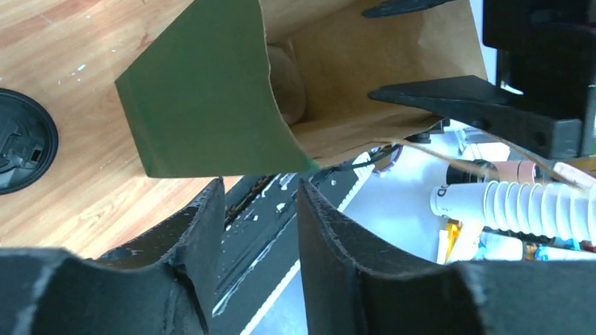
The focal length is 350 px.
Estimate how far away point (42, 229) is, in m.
0.326
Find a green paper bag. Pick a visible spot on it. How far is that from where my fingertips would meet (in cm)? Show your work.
Where the fingertips would meet: at (260, 185), depth ≈ 14.9 cm
Green paper bag: at (211, 131), depth ≈ 22.9 cm
Forward = object depth - fingertip depth = 22.9 - 14.9 = 8.0 cm
Right of the fingertips ≈ -3.3 cm
Down from the fingertips ≈ -2.6 cm
Total distance = √(forward² + right² + down²) = √(8.0² + (-3.3)² + (-2.6)²) = 9.0 cm
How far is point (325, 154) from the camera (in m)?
0.208
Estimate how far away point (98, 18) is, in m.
0.365
